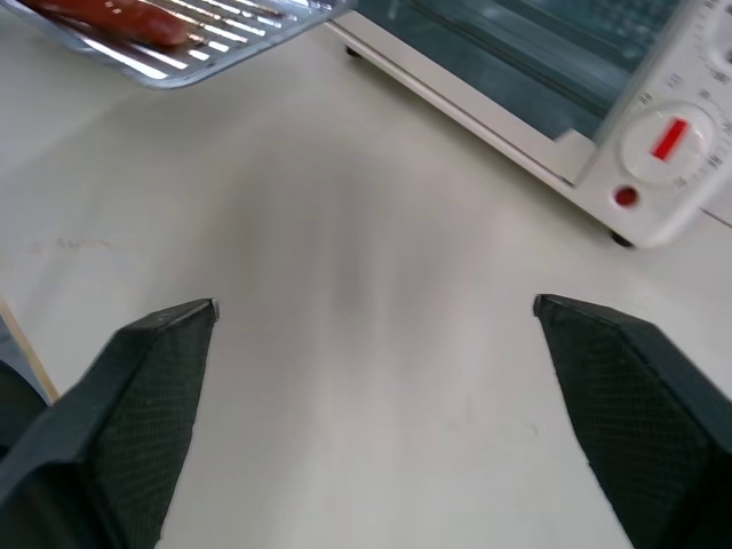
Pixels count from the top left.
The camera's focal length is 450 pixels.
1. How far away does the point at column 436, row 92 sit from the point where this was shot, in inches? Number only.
12.4
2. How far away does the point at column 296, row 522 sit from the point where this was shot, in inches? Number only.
6.7
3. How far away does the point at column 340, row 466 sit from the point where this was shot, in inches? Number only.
7.4
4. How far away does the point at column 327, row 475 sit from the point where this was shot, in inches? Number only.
7.3
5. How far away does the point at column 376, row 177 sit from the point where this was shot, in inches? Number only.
12.3
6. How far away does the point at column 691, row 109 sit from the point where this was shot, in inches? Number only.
8.7
